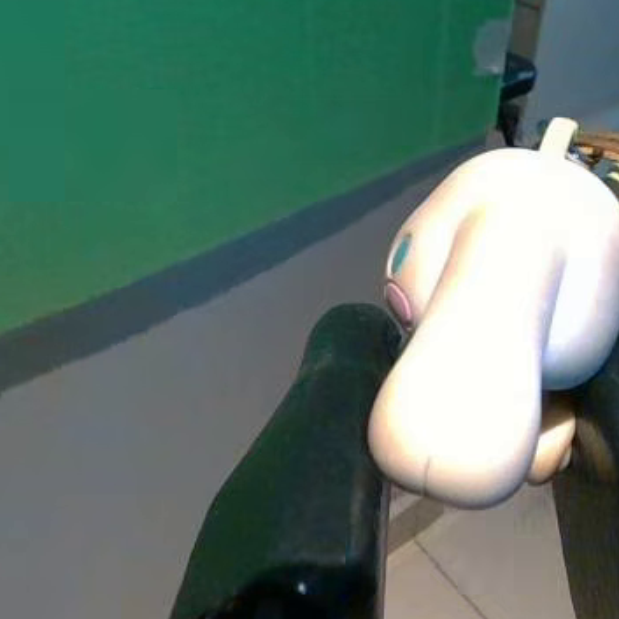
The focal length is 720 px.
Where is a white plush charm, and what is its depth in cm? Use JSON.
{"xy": [509, 267], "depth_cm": 7.5}
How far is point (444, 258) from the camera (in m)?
0.079
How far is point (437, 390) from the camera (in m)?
0.066
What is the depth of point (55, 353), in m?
0.456
